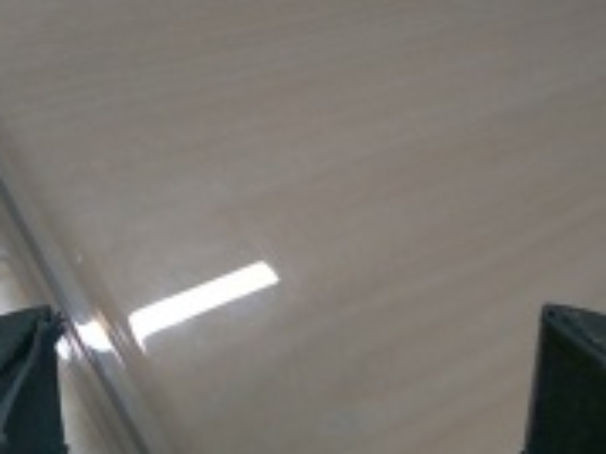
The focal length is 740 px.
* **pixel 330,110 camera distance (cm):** 19.6
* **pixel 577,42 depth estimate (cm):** 26.9
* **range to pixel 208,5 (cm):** 19.4
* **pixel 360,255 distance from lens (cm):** 17.7
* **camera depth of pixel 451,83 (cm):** 22.6
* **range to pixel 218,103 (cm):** 18.0
